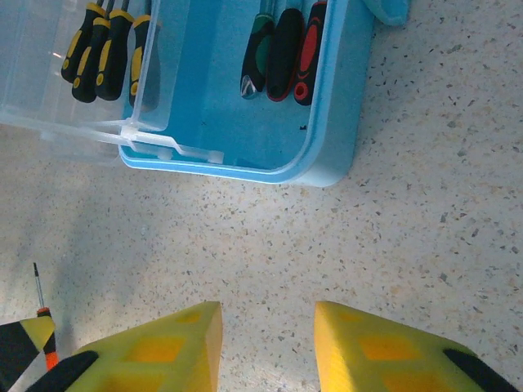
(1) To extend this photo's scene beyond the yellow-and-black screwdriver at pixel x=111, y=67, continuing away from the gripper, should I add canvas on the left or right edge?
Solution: Left
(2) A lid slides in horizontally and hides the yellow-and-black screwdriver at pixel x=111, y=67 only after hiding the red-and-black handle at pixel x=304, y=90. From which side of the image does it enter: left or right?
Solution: Right
